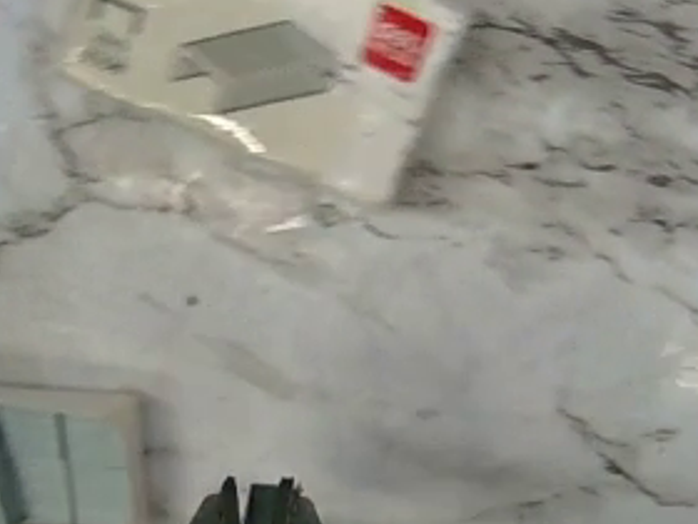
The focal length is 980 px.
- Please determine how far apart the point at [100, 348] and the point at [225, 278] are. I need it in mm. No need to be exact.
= 29
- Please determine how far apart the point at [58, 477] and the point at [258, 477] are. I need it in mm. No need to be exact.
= 38
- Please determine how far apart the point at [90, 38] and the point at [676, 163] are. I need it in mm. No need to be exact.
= 89
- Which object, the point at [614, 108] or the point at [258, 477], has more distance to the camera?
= point at [258, 477]
